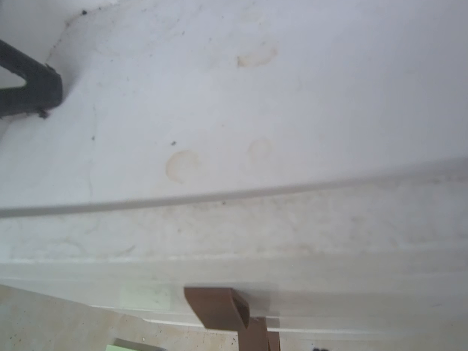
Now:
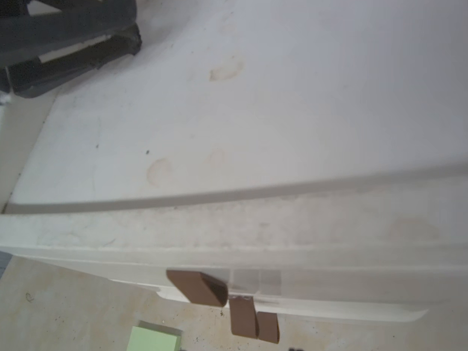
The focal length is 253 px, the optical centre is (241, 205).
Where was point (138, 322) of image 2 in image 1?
[114, 340]
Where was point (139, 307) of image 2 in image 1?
[115, 323]
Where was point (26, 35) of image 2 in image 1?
moved
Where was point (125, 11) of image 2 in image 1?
moved
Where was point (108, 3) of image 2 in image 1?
moved
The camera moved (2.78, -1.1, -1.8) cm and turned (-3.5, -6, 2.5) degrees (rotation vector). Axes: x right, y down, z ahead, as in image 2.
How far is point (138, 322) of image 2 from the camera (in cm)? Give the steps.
In image 1: (114, 340)
Lens distortion: small, but non-square pixels can throw off triangulation
Estimated depth ≈ 37.1 cm
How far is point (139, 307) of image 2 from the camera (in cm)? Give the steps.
In image 1: (115, 323)
Lens distortion: small, but non-square pixels can throw off triangulation
Estimated depth ≈ 37.8 cm
